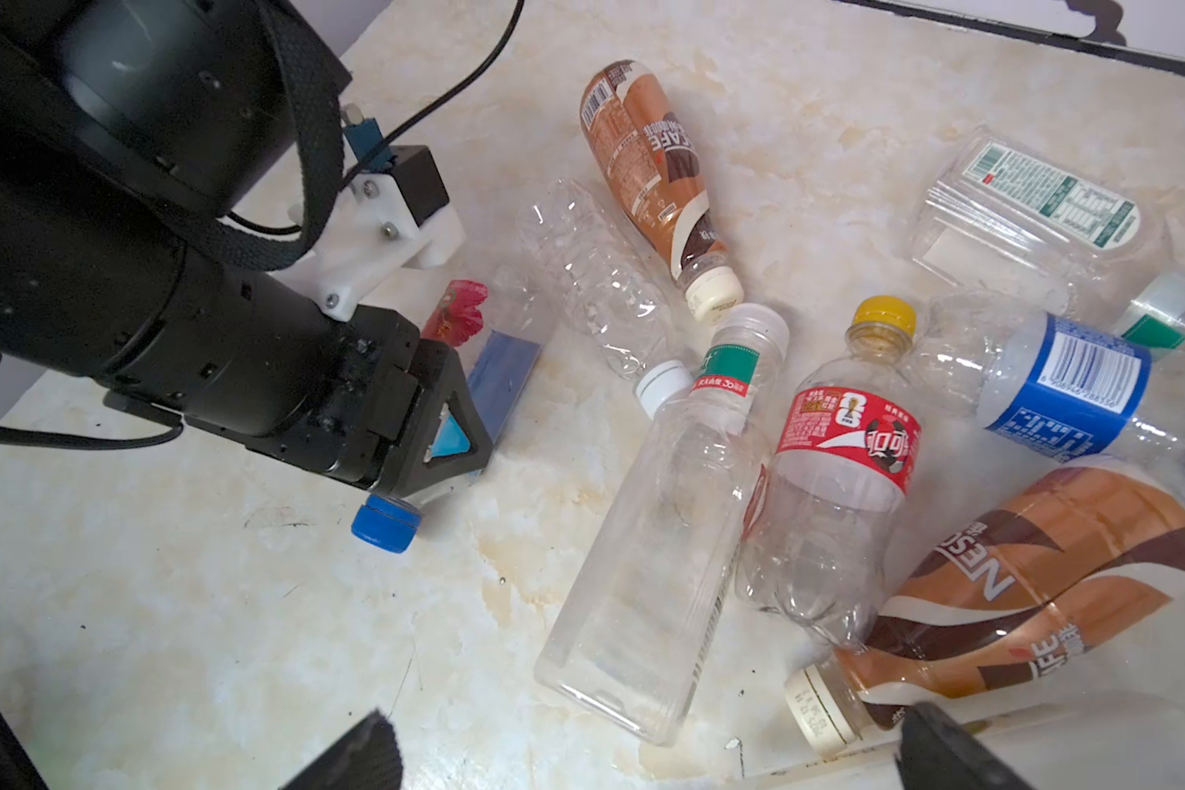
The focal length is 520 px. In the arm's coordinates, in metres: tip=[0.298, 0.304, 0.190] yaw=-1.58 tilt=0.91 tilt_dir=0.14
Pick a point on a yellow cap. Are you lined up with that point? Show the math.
Yellow cap: at (887, 310)
Where the gripper would land, going straight down: (708, 709)
Offset right in the image: about 0.101 m
Offset up in the image: about 0.170 m
Image right, in the arm's axes = (cos(yaw), sin(yaw)) = (cos(-1.58), sin(-1.58)) = (-0.009, -1.000)
Image up, in the arm's axes = (-sin(yaw), cos(yaw)) = (1.000, -0.009)
Move = offset right * image right + offset up * image up = 0.101 * (-0.009, -1.000) + 0.170 * (1.000, -0.009) = (0.169, -0.103) m
Target = tip + move = (0.298, 0.304) + (0.169, -0.103) = (0.467, 0.201) m
Length of the move = sqrt(0.169^2 + (-0.103)^2) = 0.198 m
Lined up (within 0.02 m)? 0.198 >= 0.02, so no
